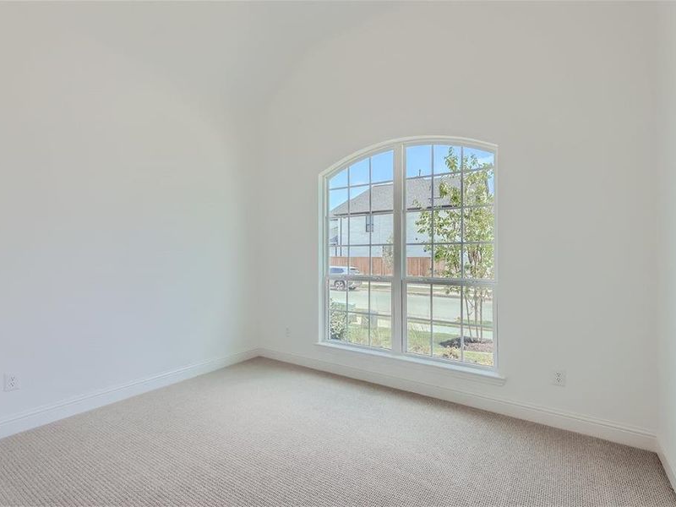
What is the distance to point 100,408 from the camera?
2.92 m

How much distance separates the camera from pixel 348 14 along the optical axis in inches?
137

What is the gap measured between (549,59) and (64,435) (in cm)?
433

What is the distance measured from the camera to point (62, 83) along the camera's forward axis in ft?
8.94

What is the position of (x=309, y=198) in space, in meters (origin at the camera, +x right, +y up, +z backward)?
(-0.31, 0.59, -4.06)

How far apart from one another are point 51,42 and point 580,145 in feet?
12.7

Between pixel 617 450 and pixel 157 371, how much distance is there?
3.57 meters

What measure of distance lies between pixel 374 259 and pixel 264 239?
1435 mm

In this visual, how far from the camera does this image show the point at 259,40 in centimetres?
364

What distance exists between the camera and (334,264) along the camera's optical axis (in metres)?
4.08

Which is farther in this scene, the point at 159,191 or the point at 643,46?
the point at 159,191

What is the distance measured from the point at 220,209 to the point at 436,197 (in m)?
2.24

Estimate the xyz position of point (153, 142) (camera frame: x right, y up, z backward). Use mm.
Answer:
(-1696, 1019, -3354)

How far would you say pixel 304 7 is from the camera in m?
3.36

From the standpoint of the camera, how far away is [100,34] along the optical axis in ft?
9.37

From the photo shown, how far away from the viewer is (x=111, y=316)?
307 cm

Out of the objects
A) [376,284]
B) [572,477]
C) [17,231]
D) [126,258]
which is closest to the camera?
[572,477]

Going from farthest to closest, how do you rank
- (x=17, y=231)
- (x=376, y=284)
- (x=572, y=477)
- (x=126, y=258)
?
1. (x=376, y=284)
2. (x=126, y=258)
3. (x=17, y=231)
4. (x=572, y=477)

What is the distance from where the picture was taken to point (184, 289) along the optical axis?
3650mm

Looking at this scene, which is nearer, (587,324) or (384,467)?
(384,467)

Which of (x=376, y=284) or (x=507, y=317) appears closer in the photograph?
(x=507, y=317)

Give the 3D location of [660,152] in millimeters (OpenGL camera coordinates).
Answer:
(1959, 615, -2373)

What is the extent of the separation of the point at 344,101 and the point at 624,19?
2.20m
